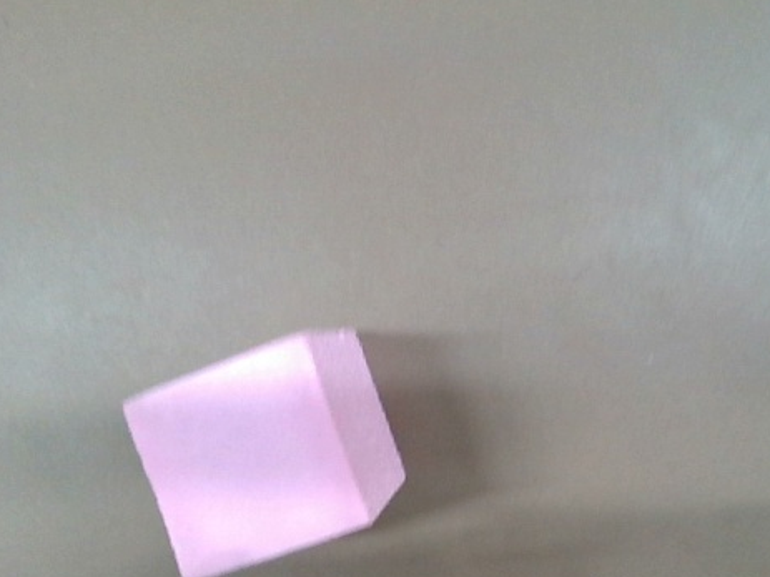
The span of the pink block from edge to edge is 7.8 cm.
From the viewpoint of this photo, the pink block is 18.3 cm away.
